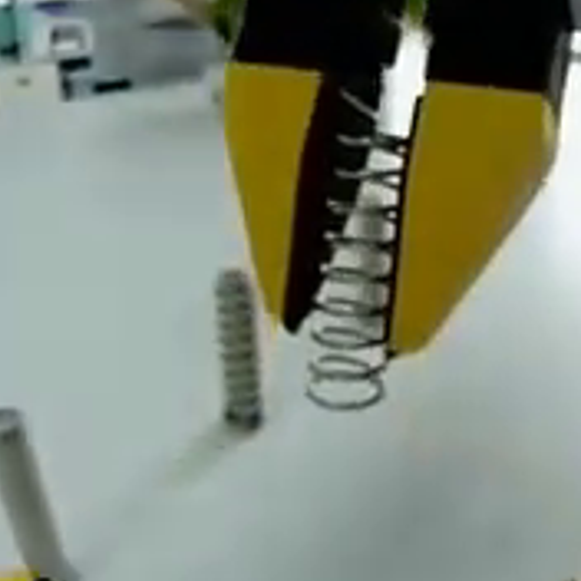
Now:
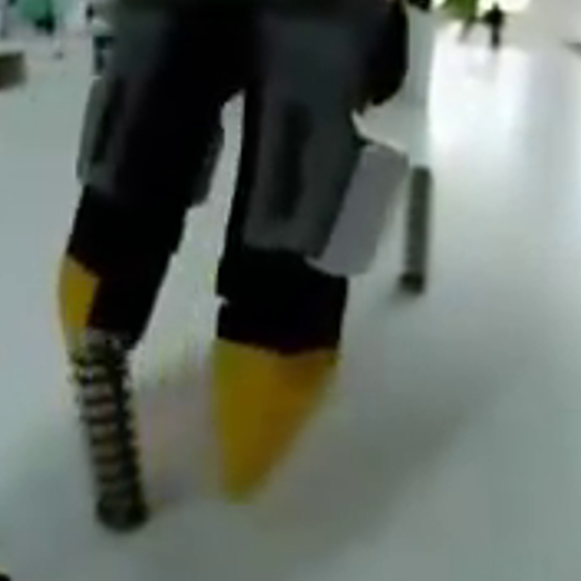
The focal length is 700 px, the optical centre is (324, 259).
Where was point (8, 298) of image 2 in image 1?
out of view
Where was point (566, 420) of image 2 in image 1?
[532, 436]
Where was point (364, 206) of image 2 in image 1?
moved
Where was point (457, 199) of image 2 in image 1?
hidden
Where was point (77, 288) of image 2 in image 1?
moved
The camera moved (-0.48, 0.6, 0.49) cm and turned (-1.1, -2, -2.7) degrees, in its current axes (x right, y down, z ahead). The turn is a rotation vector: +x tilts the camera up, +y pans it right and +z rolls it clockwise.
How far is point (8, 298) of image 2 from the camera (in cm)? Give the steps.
In image 1: out of view, so can't triangulate
Estimated depth ≈ 32.3 cm
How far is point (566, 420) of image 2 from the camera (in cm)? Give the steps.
In image 1: (532, 436)
Lens distortion: too large to triangulate
Estimated depth ≈ 23.3 cm
